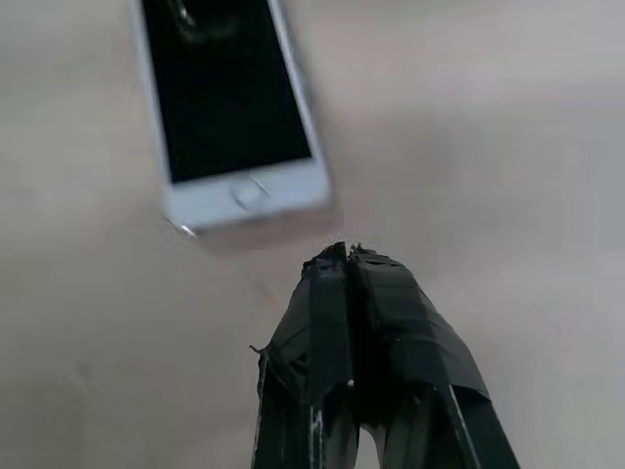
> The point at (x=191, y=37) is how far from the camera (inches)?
That's 5.7in.
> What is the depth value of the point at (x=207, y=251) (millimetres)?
Somewhere near 143mm.
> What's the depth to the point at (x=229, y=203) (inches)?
5.3in from the camera.
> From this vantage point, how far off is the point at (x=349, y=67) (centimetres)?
Roughly 15.9cm.
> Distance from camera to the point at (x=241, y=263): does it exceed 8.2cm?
Yes.
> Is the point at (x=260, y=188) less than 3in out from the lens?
No.
